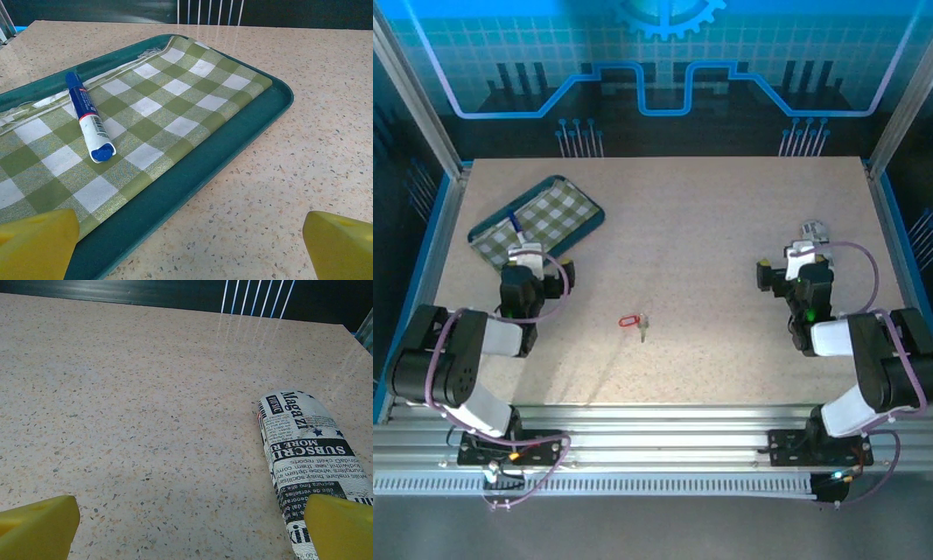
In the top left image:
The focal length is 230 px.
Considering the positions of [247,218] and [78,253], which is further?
[247,218]

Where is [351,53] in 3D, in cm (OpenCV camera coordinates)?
(26.1, -13.7, 35.6)

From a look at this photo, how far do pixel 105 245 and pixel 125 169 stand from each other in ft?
0.19

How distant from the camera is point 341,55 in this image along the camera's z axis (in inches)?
13.79

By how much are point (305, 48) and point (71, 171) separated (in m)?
0.38

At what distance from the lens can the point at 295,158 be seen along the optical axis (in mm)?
210

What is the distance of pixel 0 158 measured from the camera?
0.620ft

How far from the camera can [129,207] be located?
6.65 inches

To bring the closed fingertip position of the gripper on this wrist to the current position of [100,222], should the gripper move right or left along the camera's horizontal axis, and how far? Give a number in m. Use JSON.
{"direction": "left", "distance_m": 0.060}

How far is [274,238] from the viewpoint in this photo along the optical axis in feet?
0.53

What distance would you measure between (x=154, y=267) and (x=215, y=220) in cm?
5.3

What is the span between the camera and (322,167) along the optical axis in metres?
0.20

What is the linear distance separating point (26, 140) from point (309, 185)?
25.3 centimetres

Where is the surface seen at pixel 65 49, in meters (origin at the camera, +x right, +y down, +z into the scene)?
(-0.182, -0.136, 0.338)

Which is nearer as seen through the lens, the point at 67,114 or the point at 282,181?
the point at 282,181

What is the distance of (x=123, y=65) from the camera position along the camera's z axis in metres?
0.29

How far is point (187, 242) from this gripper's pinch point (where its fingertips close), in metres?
0.07

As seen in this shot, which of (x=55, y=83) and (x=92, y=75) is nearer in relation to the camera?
(x=55, y=83)

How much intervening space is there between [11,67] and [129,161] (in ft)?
0.81

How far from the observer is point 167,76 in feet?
0.92

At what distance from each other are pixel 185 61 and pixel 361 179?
231 millimetres

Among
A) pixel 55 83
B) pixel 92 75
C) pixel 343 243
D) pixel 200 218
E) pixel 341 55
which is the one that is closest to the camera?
pixel 343 243

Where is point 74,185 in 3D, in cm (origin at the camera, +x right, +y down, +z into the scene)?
(-8.6, 3.5, 17.4)

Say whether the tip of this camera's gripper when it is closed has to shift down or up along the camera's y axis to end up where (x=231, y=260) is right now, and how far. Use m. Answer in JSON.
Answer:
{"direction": "down", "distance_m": 0.046}

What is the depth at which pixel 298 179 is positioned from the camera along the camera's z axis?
195 millimetres

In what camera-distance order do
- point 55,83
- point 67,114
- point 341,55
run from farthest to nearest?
point 341,55 → point 55,83 → point 67,114

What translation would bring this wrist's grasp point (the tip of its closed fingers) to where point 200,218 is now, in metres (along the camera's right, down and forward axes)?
(0.009, 0.025, 0.076)
